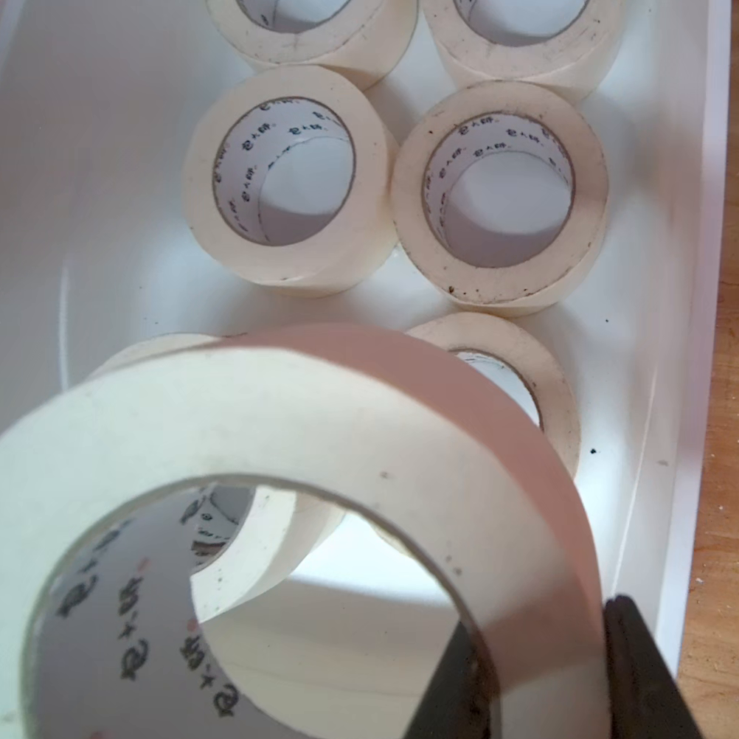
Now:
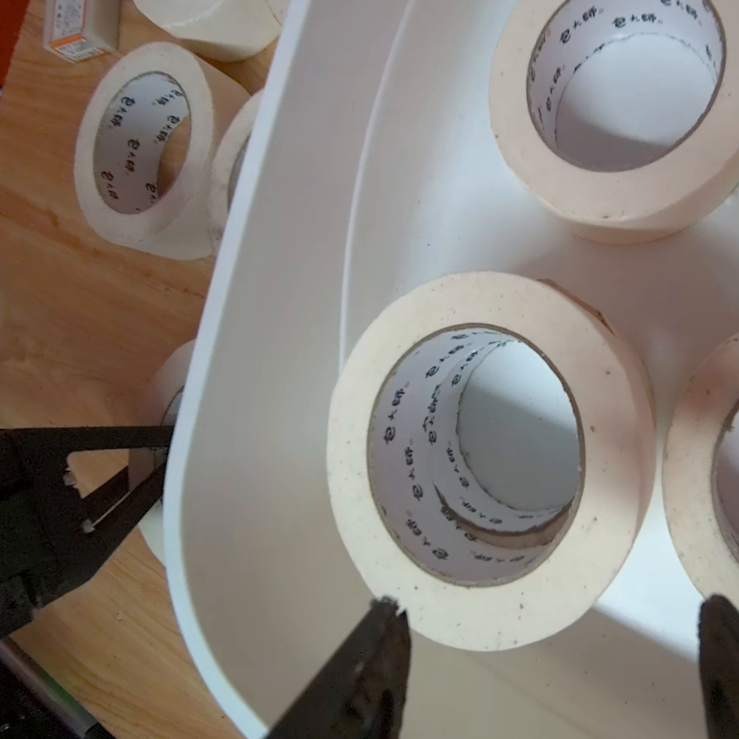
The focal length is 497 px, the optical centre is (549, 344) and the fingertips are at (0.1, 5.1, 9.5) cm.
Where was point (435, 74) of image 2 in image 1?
[142, 180]
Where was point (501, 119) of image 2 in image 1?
[194, 214]
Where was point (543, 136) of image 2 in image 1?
[233, 223]
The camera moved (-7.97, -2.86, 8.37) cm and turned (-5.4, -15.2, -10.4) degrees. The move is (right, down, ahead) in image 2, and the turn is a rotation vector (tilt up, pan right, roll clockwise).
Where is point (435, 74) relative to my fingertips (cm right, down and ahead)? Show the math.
In image 1: (142, 180)
Lens distortion: small
With the camera's turn undone = (142, 180) rotated by (5.4, 15.2, 10.4) degrees = (349, 103)
Shift in x = 349 - 435 = -86 px
Pixels from centre = 349 - 549 = -200 px
Depth = (focal length * move right - pixels from centre * move ahead) / shift = (497 * (-7.97) - (-200) * 8.37) / (-86) = (-3961.09 - (-1674)) / (-86) = -2287.09 / (-86) = 26.6 cm
Right of the camera ~ -6.1 cm
Down from the camera ~ -13.4 cm
Offset = (right, down, depth) - fingertips = (-6.1, -13.4, 26.6) - (0.1, 5.1, 9.5) = (-6.2, -18.5, 17.1) cm
Between the fingers? no
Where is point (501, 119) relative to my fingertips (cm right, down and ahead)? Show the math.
In image 1: (194, 214)
Lens distortion: small
With the camera's turn undone = (194, 214) rotated by (5.4, 15.2, 10.4) degrees = (385, 138)
Shift in x = 385 - 501 = -116 px
Pixels from centre = 385 - 549 = -164 px
Depth = (focal length * move right - pixels from centre * move ahead) / shift = (497 * (-7.97) - (-164) * 8.37) / (-116) = (-3961.09 - (-1372.68)) / (-116) = -2588.41 / (-116) = 22.3 cm
Right of the camera ~ -2.1 cm
Down from the camera ~ -9.4 cm
Offset = (right, down, depth) - fingertips = (-2.1, -9.4, 22.3) - (0.1, 5.1, 9.5) = (-2.2, -14.5, 12.8) cm
Between the fingers? no
